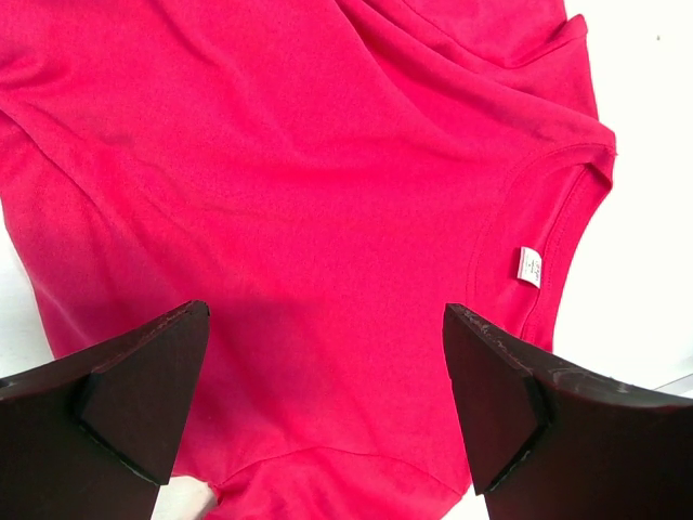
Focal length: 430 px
### Is the point at 28,223 further away from the camera than the point at 324,490?
no

### Distance of the point at 130,395 relative to the point at 28,223? Round it.
approximately 0.15 m

### checking depth order, the point at 381,406 or the point at 130,395 nearer the camera?
the point at 130,395

### From where the camera stands, is the point at 495,245 or the point at 339,63 closer?
the point at 339,63

### Report the point-to-point distance between the point at 495,245 and the point at 381,406. Round it.
approximately 0.15 m

### depth from camera for the point at 264,263
Round it.
approximately 0.25 m

